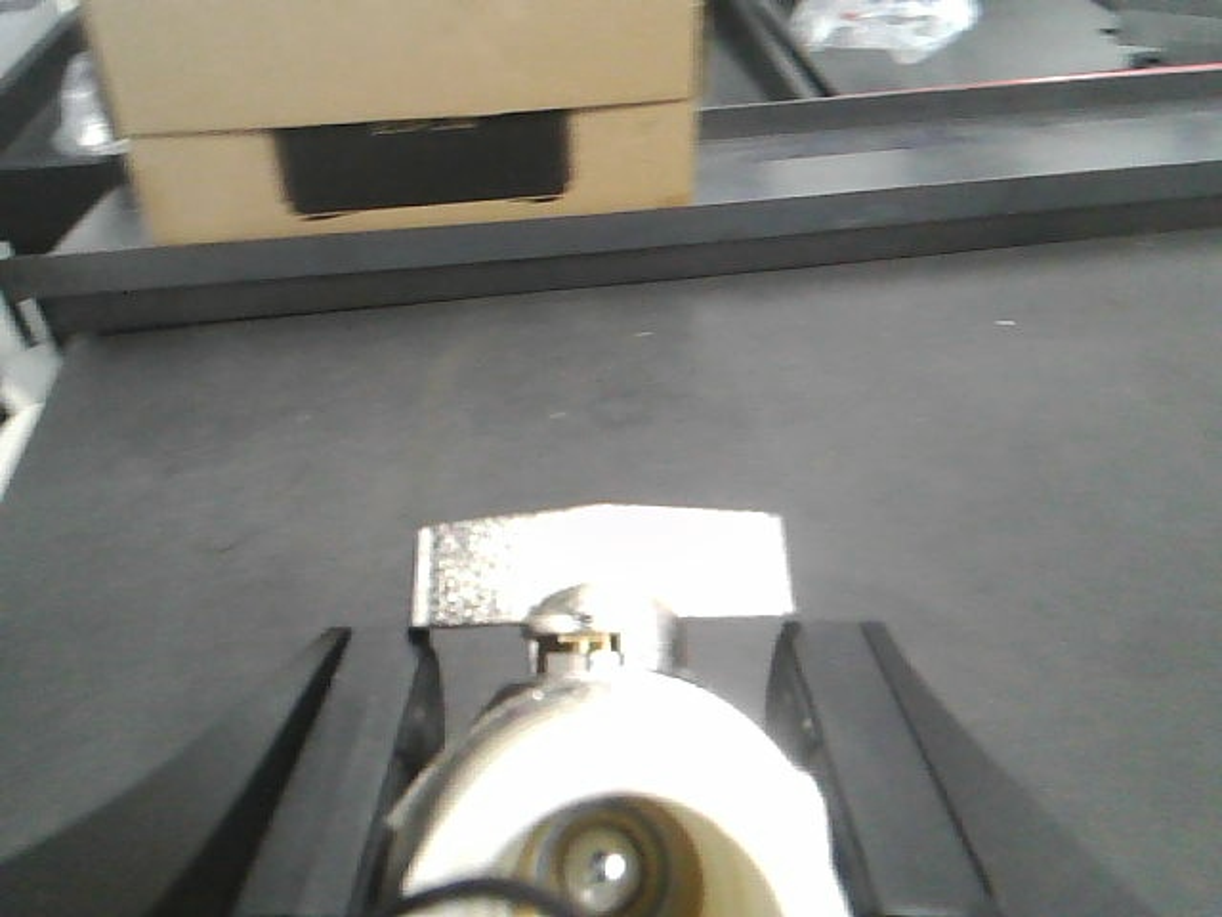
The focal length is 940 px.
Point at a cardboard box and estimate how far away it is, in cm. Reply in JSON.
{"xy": [273, 115], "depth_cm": 71.6}
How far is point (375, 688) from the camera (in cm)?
10.4
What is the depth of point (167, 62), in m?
0.690
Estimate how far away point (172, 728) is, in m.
0.545
